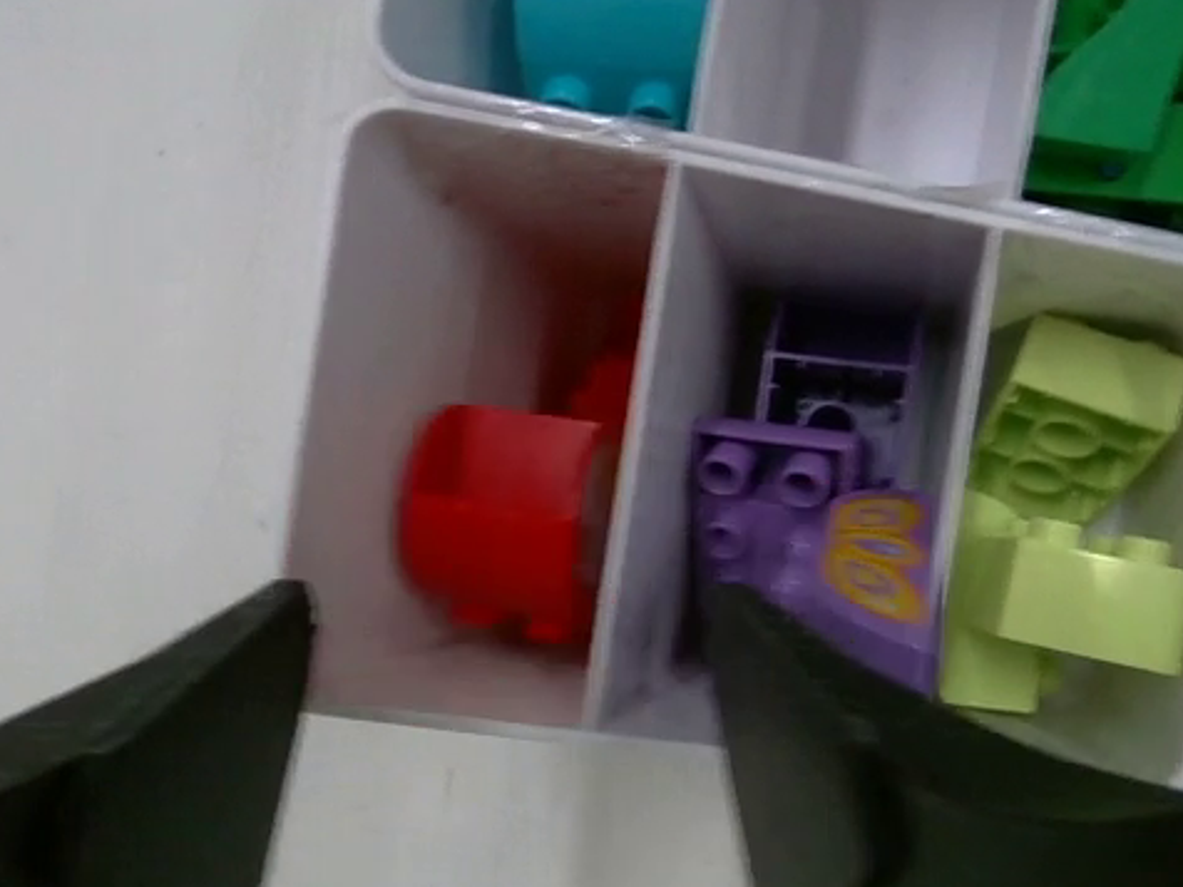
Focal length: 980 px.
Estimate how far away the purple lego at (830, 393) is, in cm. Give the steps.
Actual size ~ 3.2 cm
Opposite edges: (759, 387), (913, 402)
Size in the image = sqrt((913 - 759)**2 + (402 - 387)**2) = 155 px
Depth = focal length * actual size / size in the image = 980 * 3.2 / 155 = 20.2 cm
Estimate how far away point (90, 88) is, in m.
0.326
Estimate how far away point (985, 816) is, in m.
0.060
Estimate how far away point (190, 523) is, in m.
0.312
